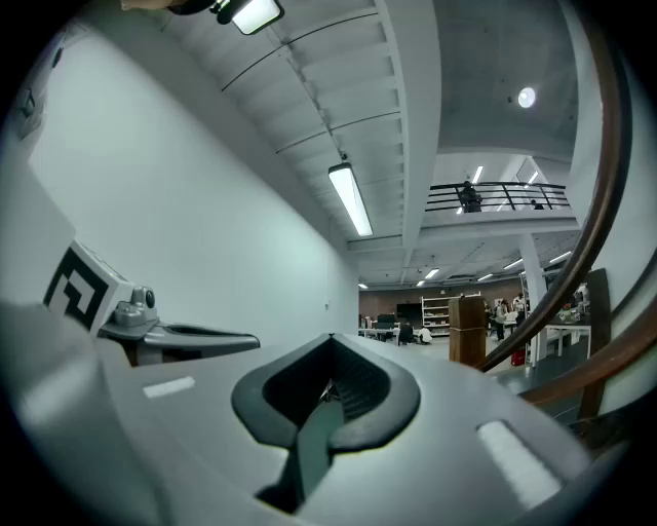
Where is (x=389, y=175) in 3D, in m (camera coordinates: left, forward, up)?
(-0.672, 1.660, 1.014)

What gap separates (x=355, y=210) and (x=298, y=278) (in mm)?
950

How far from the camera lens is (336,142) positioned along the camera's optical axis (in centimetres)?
128.7

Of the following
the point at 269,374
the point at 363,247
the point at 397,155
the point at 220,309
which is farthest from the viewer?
the point at 363,247

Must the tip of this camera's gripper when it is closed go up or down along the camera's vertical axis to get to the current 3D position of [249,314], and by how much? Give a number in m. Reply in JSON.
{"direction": "down", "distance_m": 0.340}

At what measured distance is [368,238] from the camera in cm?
313.5

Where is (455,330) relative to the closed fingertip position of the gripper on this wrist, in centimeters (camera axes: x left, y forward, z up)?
(-64.0, 53.8, -31.0)

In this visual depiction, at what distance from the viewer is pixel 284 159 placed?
1465 mm

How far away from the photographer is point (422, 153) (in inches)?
44.10

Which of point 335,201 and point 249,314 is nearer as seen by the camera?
point 249,314

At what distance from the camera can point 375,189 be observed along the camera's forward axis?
6.210ft

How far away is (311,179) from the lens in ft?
5.72

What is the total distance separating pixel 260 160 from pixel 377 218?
1.91m

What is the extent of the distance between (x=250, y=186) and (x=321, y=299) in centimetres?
149.4

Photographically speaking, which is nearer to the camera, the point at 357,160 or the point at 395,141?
the point at 395,141

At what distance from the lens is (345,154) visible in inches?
55.48

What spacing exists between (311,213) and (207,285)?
1.48 m

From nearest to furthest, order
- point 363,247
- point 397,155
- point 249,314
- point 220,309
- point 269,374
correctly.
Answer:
point 269,374 → point 220,309 → point 249,314 → point 397,155 → point 363,247

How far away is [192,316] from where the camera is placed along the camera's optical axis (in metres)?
0.65

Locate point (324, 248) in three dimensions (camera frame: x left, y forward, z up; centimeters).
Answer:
(11.6, 218.8, 17.3)

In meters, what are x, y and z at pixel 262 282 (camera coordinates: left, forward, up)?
(0.558, 1.156, -0.171)

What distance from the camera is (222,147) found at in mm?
835

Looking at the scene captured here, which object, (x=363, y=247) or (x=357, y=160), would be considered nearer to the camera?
(x=357, y=160)

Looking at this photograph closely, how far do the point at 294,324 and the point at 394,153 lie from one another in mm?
2023

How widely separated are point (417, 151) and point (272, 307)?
184.5 centimetres

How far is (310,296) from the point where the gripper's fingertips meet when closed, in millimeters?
1709

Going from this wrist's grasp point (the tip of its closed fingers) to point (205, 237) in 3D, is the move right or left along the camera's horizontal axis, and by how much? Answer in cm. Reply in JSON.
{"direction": "left", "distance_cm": 75.0}
